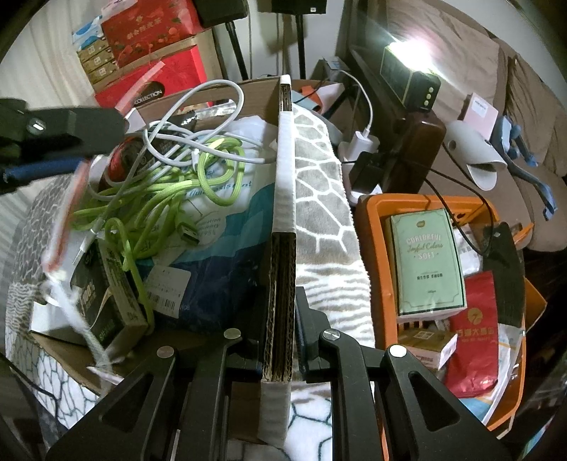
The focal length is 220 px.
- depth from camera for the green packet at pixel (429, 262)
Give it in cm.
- 19.1cm.
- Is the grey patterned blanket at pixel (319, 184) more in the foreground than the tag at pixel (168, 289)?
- No.
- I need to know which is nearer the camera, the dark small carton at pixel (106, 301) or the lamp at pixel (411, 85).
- The dark small carton.
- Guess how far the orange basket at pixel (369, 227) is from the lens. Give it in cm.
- 23.0cm.
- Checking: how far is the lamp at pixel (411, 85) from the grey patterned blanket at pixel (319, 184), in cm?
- 26.5cm.
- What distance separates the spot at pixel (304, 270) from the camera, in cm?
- 13.9cm.
